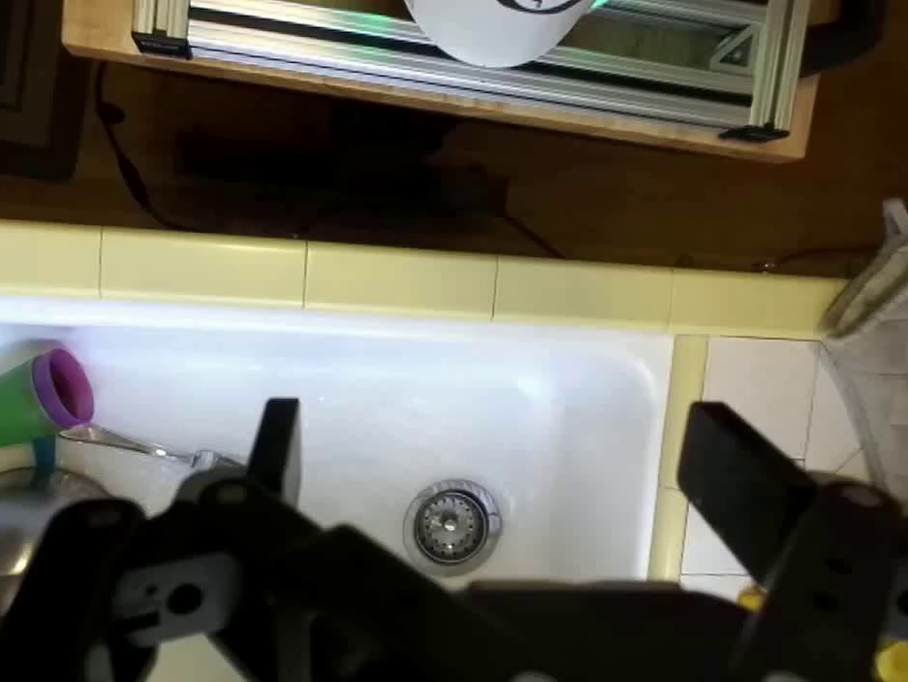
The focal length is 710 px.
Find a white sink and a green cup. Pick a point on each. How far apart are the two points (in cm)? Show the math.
White sink: at (572, 426), depth ~ 76.6 cm
Green cup: at (3, 405), depth ~ 65.7 cm
Gap in the image plane ~ 56.0 cm
Depth gap = 76.6 - 65.7 = 10.9 cm
Total distance = sqrt(gap in the image plane**2 + depth gap**2) = sqrt(56.0**2 + 10.9**2) = 57.1 cm
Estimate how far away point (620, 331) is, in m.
0.637
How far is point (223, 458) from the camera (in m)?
0.749
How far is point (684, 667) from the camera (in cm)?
8.2
